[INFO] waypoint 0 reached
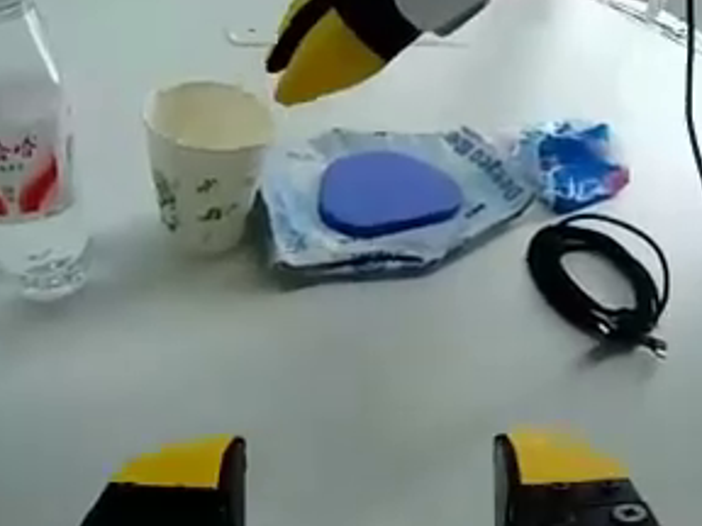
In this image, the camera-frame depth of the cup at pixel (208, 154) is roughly 0.23 m.
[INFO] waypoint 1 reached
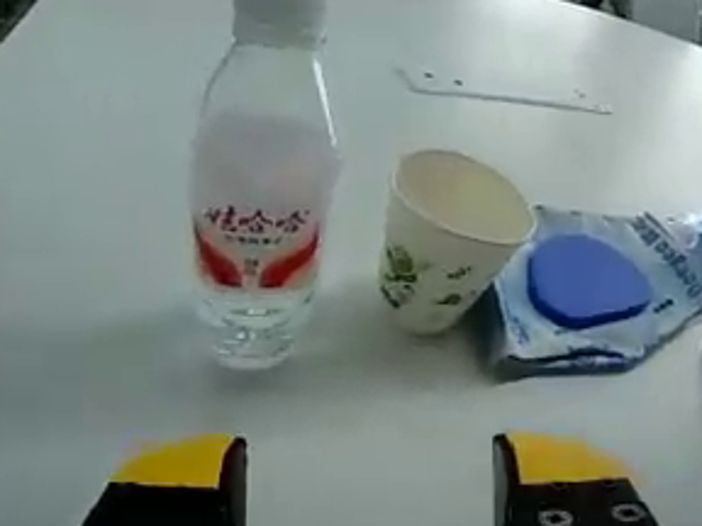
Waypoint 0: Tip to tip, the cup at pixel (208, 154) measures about 0.10 m.
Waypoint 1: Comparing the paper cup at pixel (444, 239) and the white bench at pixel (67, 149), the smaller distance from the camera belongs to the paper cup.
